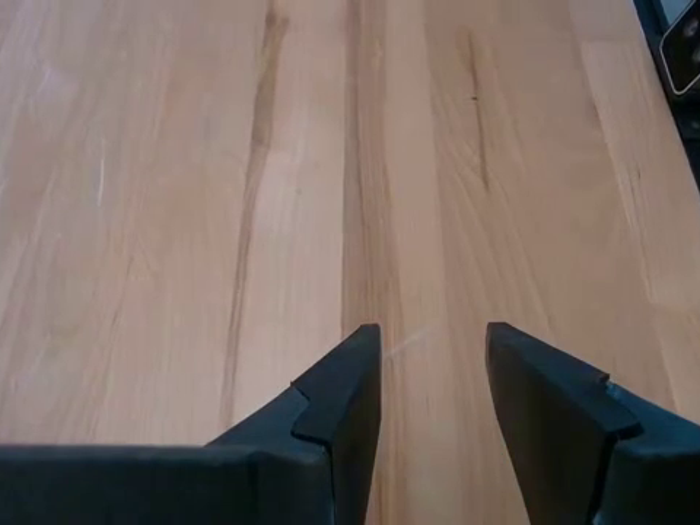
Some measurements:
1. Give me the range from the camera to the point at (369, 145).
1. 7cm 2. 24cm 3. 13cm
2.
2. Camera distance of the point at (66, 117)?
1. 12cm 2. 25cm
2.
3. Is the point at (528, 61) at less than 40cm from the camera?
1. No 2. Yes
2.
